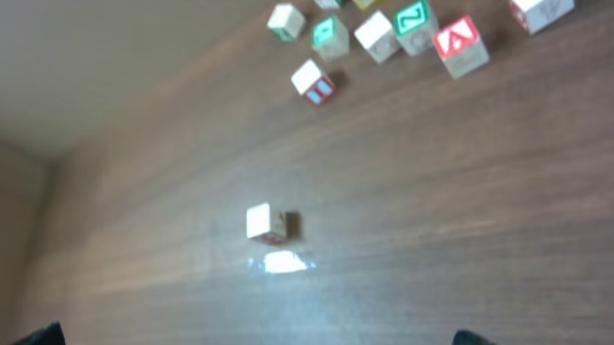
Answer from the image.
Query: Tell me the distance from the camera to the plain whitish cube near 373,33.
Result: Roughly 38.3 centimetres.
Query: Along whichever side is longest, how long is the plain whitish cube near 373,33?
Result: Roughly 4.2 centimetres.
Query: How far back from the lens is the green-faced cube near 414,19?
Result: Roughly 35.5 centimetres.
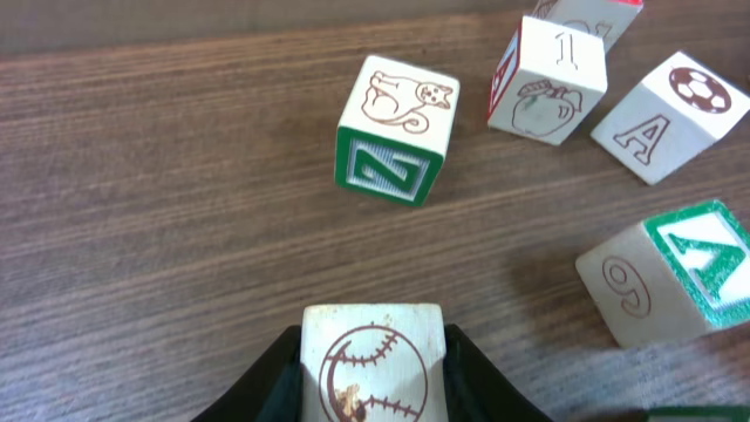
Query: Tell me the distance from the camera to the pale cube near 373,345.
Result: Roughly 8.2 centimetres.
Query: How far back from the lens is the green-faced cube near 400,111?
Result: Roughly 10.6 centimetres.
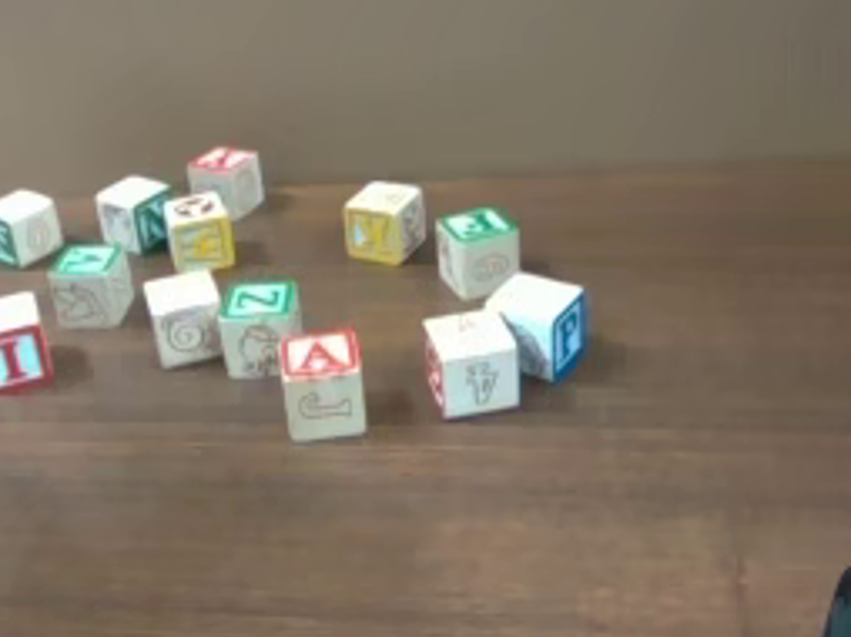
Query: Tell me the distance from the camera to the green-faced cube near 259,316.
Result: Roughly 45.7 centimetres.
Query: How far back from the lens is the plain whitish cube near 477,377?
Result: Roughly 41.6 centimetres.
